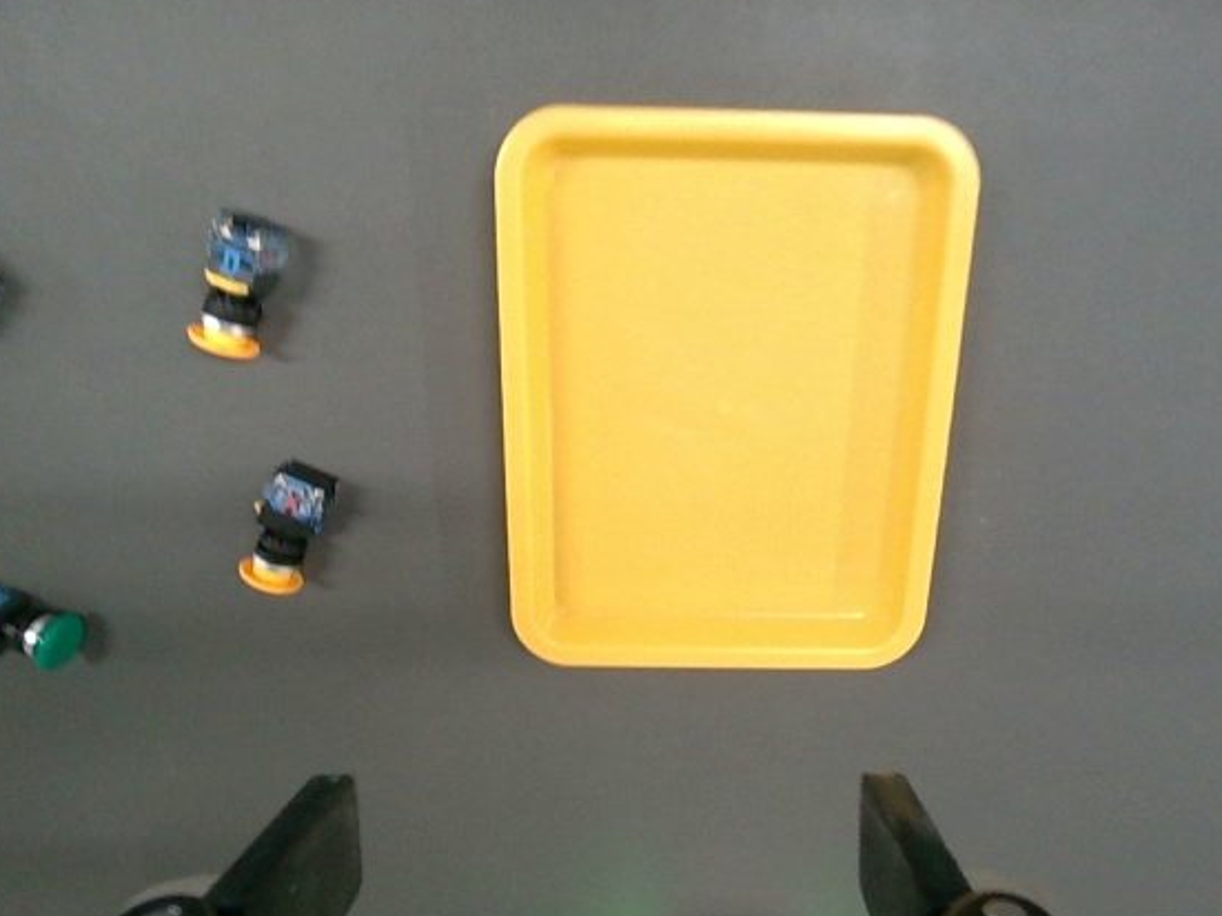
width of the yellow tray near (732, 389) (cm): 26.7
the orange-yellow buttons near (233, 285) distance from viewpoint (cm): 47.9
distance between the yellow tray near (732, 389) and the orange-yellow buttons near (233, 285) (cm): 29.4
